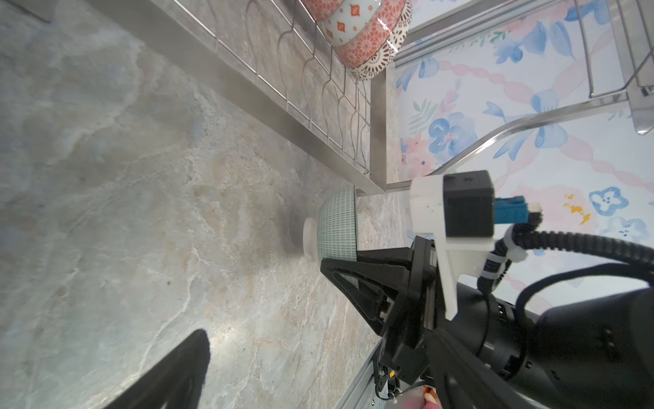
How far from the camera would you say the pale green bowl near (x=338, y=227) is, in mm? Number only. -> 217
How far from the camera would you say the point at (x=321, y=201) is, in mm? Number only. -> 343
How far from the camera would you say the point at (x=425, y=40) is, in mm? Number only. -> 722
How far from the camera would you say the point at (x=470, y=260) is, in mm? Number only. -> 155
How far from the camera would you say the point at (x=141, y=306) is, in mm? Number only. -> 154
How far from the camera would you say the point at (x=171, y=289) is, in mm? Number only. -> 169
